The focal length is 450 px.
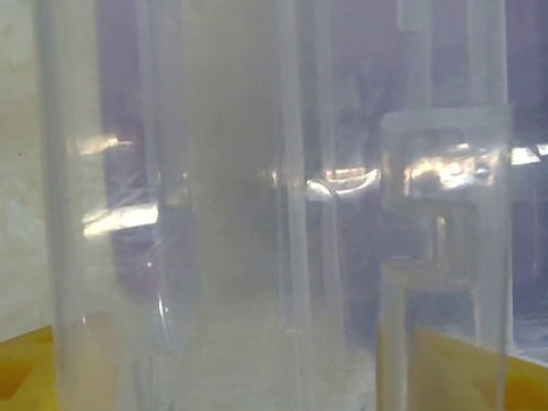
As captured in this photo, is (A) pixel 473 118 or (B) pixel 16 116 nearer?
(B) pixel 16 116

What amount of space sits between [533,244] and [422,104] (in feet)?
0.355

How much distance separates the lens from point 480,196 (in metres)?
0.279

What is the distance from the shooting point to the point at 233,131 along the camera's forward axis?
26.5 centimetres

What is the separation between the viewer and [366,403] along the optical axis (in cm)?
28.7

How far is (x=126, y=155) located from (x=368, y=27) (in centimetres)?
16.3

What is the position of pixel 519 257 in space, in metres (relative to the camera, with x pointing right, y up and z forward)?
(0.149, -0.032, 0.280)

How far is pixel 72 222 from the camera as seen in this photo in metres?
0.260

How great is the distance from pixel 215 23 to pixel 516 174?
20.4 cm

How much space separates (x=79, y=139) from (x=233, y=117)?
92mm

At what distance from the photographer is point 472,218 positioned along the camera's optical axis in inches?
11.03

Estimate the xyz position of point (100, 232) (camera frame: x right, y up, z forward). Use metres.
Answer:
(-0.103, -0.016, 0.262)

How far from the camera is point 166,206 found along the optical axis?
26.5 centimetres

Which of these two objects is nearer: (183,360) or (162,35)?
(162,35)

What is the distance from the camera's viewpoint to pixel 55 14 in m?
0.251

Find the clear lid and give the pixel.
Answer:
(240,158)

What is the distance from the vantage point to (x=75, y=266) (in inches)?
10.35
